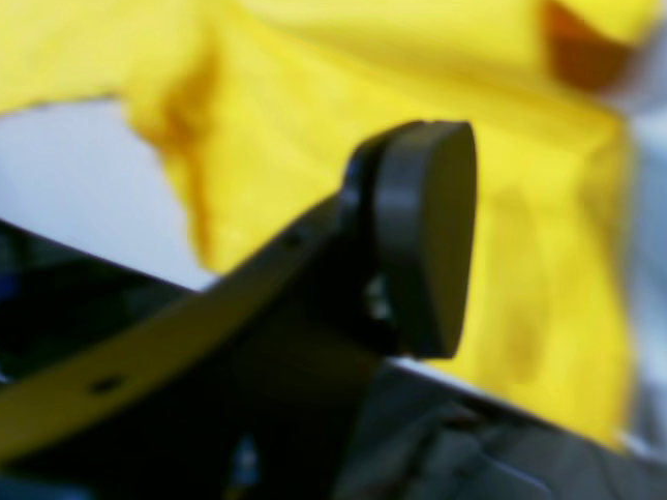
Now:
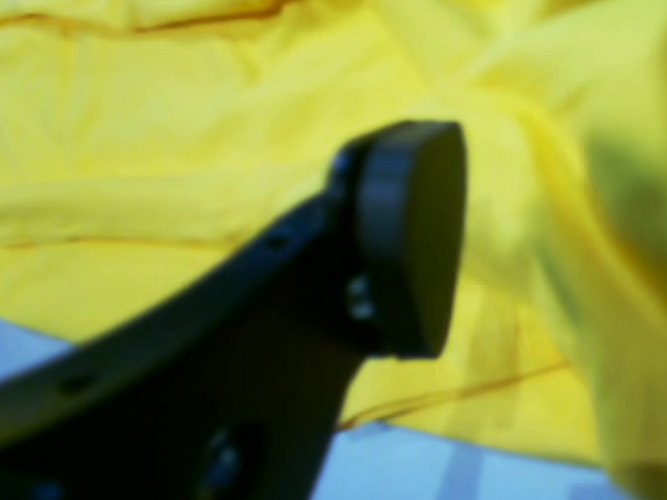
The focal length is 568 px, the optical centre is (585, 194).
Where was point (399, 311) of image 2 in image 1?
on the gripper
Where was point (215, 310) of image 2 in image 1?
on the gripper
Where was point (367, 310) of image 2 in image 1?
on the gripper
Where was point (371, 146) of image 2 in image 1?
on the gripper
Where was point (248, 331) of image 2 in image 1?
on the gripper
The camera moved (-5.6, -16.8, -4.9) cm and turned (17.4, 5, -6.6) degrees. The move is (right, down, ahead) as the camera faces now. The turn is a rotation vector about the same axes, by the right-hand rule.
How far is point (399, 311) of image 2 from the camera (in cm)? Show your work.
Same point in image 1: it moves with the camera, so can't triangulate
Depth ≈ 8.8 cm
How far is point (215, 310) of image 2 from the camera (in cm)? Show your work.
Same point in image 1: it moves with the camera, so can't triangulate
Depth ≈ 6.5 cm
